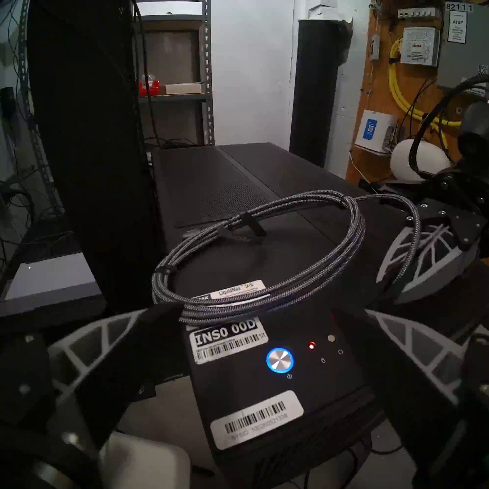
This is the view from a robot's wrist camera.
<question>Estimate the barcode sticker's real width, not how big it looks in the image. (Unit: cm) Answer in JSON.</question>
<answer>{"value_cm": 1.6}</answer>
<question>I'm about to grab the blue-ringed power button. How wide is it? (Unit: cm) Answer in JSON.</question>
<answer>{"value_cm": 1.7}</answer>
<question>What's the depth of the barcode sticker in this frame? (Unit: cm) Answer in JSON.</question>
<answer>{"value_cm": 12.1}</answer>
